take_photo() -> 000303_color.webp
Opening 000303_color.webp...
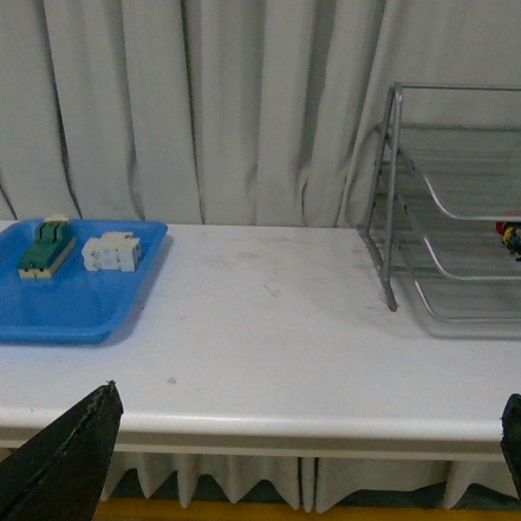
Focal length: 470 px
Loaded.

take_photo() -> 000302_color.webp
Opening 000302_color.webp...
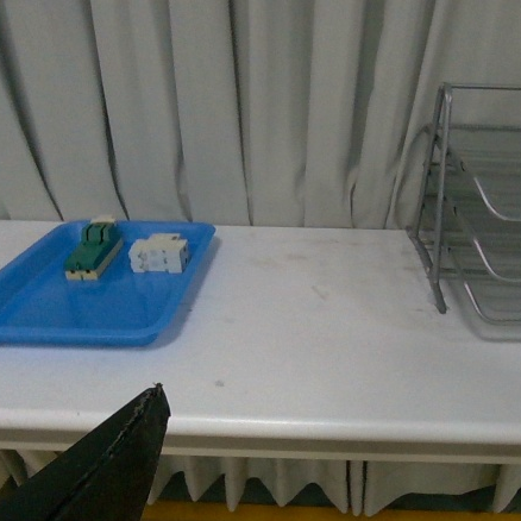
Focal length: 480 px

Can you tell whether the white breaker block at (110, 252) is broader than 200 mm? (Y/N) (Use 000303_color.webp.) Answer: N.
